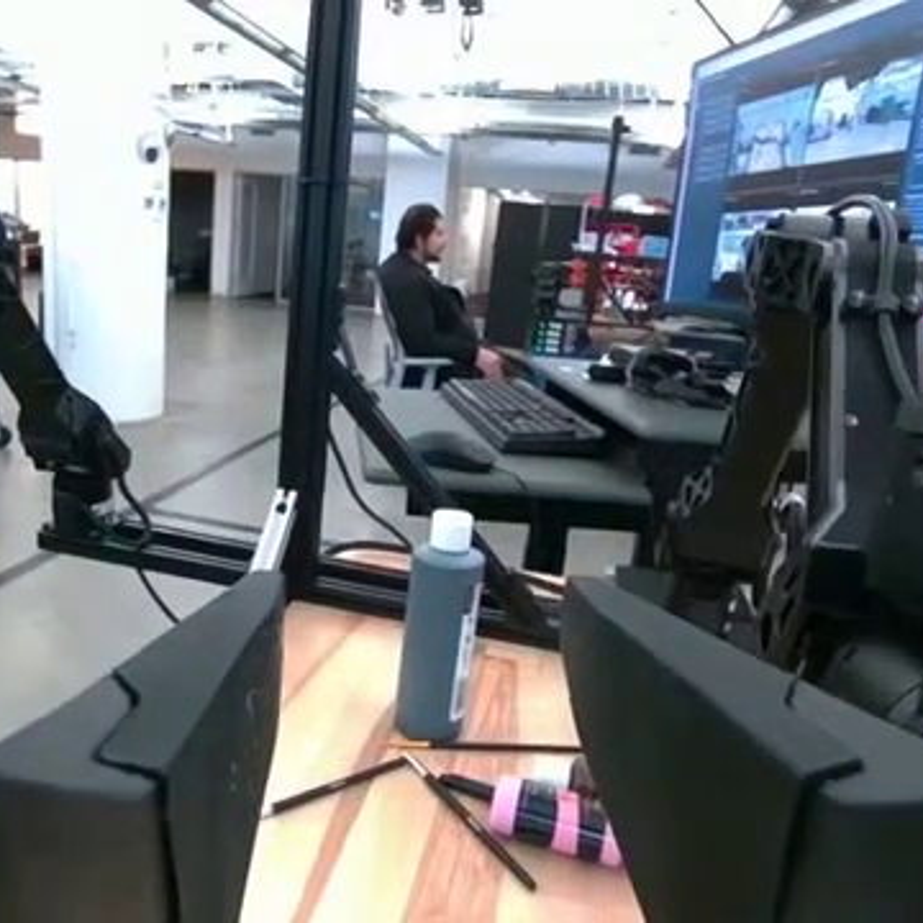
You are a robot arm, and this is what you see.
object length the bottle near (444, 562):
161 millimeters
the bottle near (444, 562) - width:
46 millimeters
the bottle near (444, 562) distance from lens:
550 millimeters
